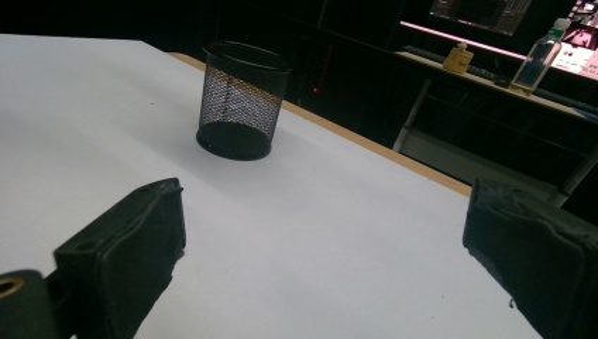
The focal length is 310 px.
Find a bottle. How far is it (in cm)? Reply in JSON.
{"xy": [542, 54], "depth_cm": 104.9}
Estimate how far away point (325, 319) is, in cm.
18.2
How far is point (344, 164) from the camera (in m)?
0.38
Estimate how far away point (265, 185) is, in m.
0.29
